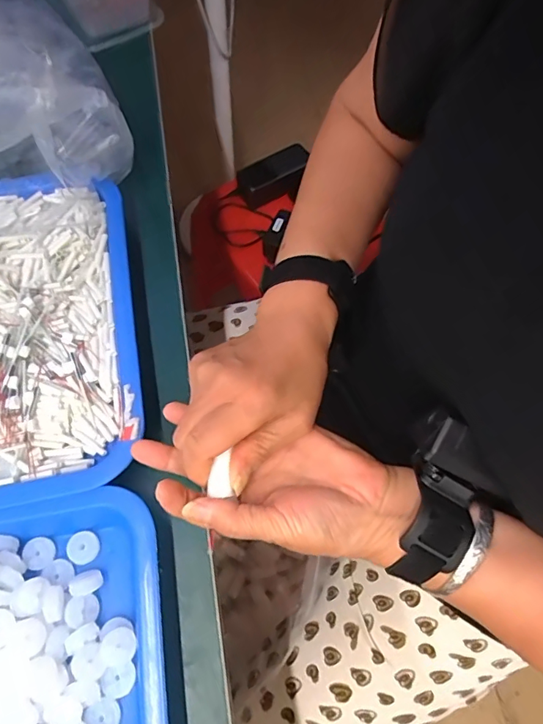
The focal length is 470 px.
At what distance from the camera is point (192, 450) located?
269 mm

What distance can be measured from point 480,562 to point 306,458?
11.6 cm

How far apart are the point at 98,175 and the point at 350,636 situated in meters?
0.494

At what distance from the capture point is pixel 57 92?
35.4cm

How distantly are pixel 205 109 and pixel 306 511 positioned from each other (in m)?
1.169

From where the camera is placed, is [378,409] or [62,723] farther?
[378,409]

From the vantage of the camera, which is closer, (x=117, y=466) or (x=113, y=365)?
(x=117, y=466)

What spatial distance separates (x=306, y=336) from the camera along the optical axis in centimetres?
30.8

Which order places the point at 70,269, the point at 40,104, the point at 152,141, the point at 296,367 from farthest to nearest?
1. the point at 152,141
2. the point at 70,269
3. the point at 40,104
4. the point at 296,367

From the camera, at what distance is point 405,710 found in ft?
1.428

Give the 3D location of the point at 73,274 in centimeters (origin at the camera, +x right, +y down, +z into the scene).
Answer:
(-17.1, -7.6, 40.2)

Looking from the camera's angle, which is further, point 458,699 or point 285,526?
point 458,699

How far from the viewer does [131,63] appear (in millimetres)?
590

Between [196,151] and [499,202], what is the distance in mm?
1104

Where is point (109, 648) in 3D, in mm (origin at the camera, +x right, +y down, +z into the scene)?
(-99, 176, 287)

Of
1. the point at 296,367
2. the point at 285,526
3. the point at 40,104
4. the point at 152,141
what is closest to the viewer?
the point at 285,526

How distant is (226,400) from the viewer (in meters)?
0.275

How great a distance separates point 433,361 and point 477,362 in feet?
0.100

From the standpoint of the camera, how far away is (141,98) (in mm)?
648

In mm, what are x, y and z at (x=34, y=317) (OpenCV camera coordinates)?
(-190, -36, 373)

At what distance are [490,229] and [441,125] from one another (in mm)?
76

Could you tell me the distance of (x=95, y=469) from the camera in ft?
1.065

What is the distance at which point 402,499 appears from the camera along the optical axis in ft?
0.927
